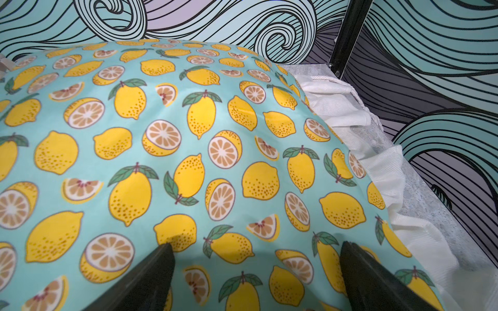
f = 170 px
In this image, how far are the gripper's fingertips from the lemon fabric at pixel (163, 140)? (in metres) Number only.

0.081

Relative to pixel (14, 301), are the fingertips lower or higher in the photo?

higher

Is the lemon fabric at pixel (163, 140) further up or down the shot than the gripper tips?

up

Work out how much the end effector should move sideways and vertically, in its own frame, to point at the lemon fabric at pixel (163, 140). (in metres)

left: 0.055 / up: 0.047

